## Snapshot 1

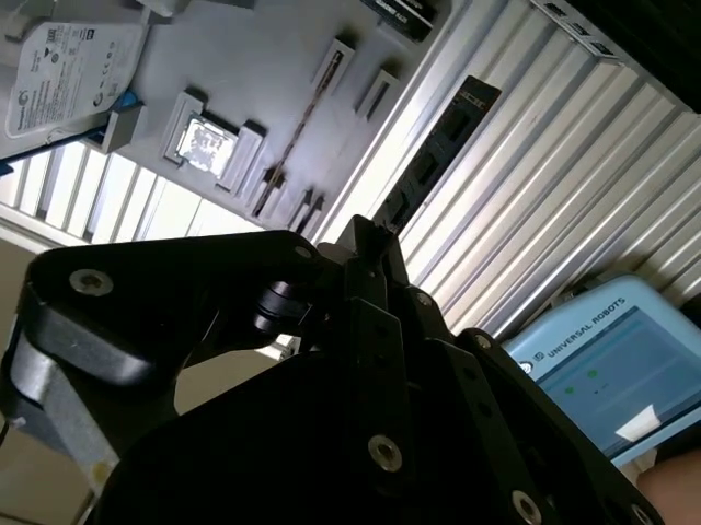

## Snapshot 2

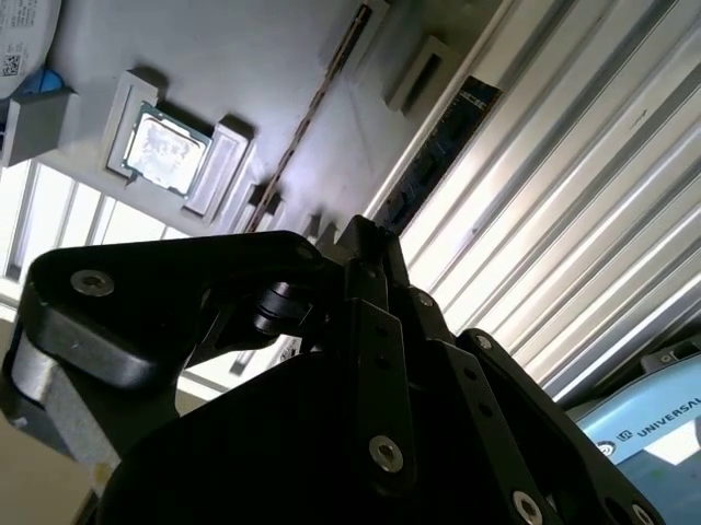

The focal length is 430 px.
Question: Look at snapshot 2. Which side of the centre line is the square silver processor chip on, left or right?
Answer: left

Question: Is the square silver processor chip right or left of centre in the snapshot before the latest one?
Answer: left

